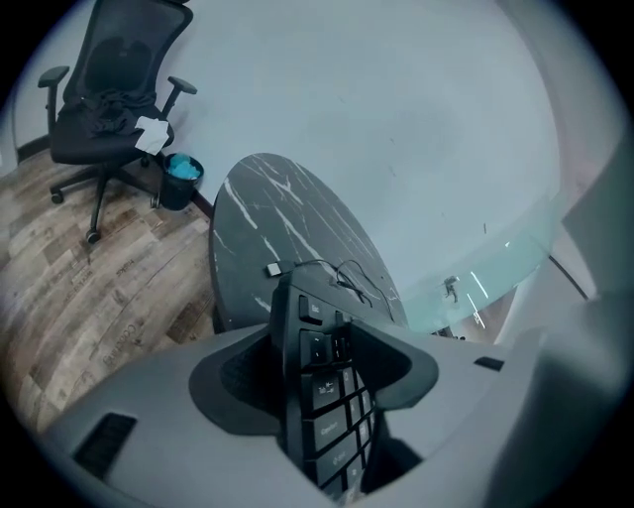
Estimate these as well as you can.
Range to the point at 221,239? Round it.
13 cm.

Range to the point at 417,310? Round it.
103 cm.

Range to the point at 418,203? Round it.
68 cm.

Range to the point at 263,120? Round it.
54 cm.

